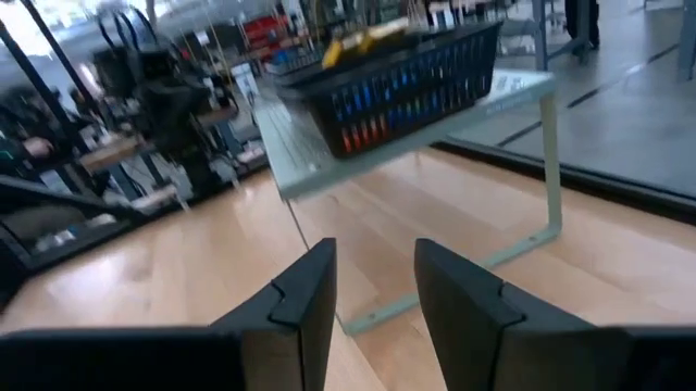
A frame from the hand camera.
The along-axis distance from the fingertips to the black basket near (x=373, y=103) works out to 5.4 inches.
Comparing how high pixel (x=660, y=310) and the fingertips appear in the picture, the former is lower.
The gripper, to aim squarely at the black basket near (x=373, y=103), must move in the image up.
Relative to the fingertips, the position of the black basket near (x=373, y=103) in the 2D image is higher.
